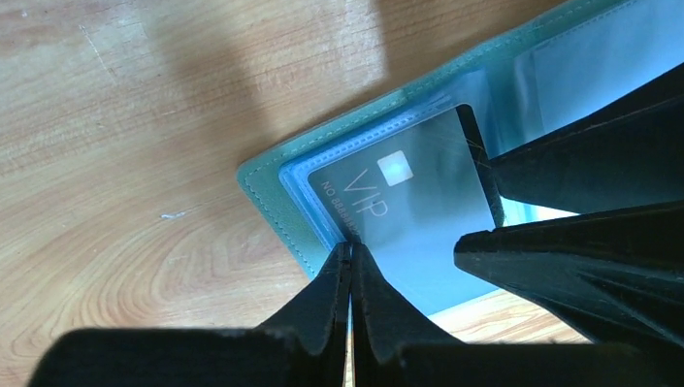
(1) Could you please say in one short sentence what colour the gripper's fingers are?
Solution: The gripper's fingers are black.
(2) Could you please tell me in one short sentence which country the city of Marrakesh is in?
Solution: Marrakesh is in Morocco.
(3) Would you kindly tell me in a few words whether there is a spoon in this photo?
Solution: No, there's no spoon.
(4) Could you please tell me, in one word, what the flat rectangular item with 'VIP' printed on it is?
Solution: Card
(5) What's the depth of the black card at (410,208) in this frame (millimetres)?
Solution: approx. 142 millimeters
(6) depth of the point at (601,36)
I need it in millimetres.
Solution: approx. 128 millimeters
